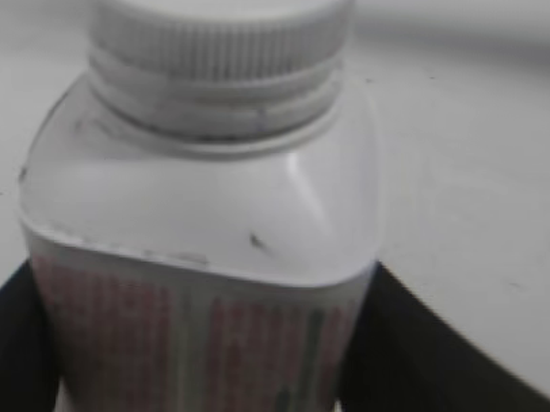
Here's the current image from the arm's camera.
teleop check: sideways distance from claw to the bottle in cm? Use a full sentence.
To line the gripper up with the bottle, it needs to move 0.3cm to the right.
